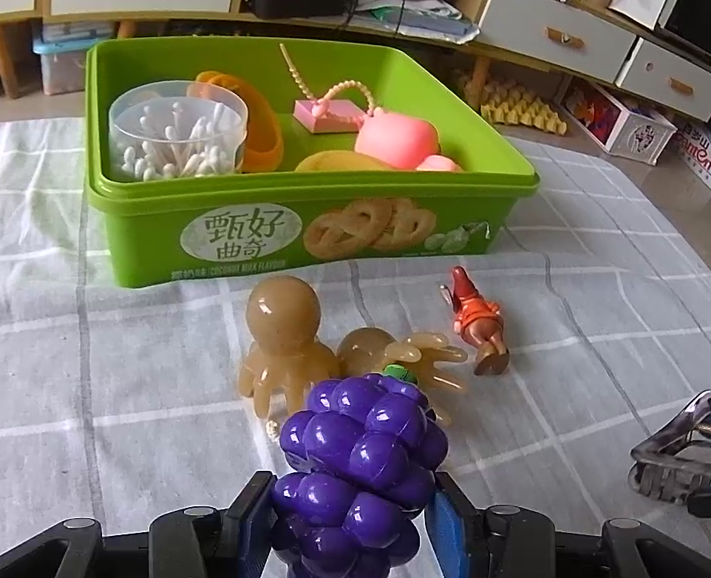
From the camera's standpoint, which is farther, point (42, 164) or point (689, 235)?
point (689, 235)

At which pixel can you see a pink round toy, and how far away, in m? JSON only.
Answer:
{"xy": [398, 140], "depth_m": 0.349}

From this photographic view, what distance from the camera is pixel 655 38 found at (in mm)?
1267

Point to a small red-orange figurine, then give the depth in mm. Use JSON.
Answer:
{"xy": [476, 325], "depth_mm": 282}

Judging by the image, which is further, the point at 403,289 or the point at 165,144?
the point at 403,289

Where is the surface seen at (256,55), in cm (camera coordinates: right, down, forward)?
(-7.5, -18.1, 39.5)

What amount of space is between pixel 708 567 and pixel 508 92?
5.163 ft

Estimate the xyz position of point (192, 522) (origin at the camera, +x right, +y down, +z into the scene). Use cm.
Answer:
(-3.1, 4.3, 9.4)

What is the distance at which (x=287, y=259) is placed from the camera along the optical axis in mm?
291

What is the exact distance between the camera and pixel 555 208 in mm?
445

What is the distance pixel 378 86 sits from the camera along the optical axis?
457 mm

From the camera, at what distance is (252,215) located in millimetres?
259

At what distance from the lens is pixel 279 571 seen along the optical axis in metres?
0.18

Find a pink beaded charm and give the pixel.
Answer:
(328, 111)

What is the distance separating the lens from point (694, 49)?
4.368ft

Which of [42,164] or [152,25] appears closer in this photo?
[42,164]

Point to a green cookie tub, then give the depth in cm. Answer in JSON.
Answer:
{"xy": [313, 229], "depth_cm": 28.2}

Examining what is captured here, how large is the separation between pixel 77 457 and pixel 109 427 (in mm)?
19

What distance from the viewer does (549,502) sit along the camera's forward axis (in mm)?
229

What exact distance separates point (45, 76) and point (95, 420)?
1.09 m

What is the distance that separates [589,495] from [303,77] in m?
0.36
